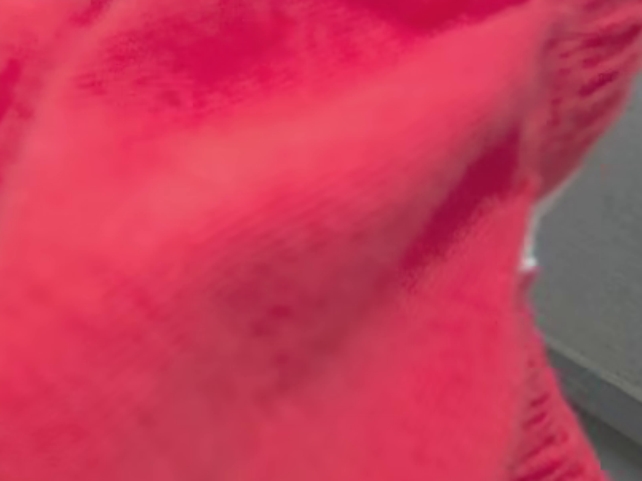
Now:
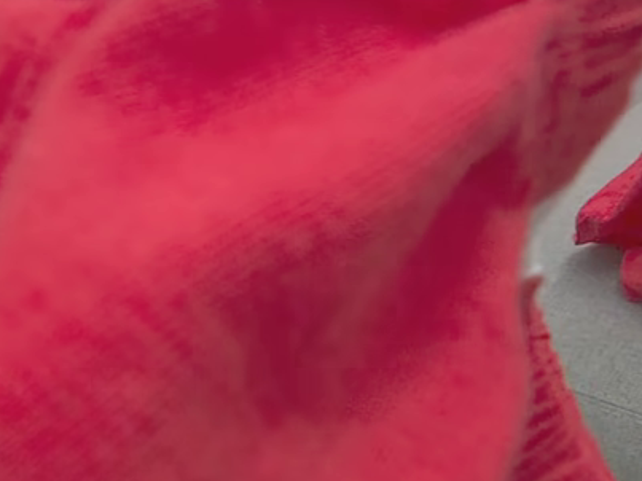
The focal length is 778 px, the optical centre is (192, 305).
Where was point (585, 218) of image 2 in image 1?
out of view
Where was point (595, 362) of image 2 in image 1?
out of view
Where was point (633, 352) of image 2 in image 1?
out of view
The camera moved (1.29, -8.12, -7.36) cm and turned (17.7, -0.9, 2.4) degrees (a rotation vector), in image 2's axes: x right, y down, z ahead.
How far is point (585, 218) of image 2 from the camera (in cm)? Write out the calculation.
In image 1: out of view, so can't triangulate
Depth by eye ≈ 47.6 cm
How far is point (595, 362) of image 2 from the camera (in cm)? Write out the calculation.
In image 1: out of view, so can't triangulate
Depth by eye ≈ 45.1 cm
